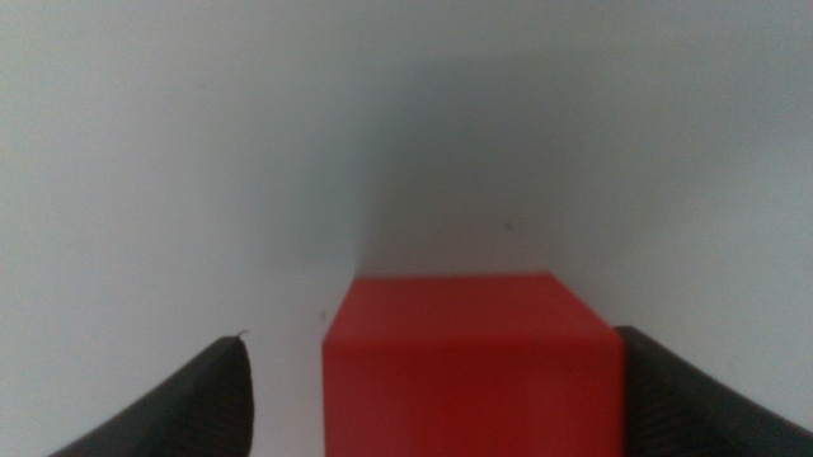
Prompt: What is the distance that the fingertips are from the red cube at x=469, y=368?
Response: 1.8 centimetres.

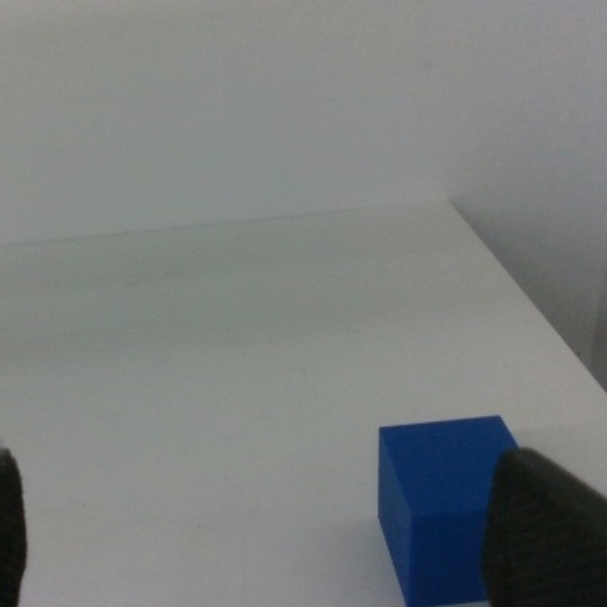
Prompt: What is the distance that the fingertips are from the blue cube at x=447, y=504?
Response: 17.2 centimetres.

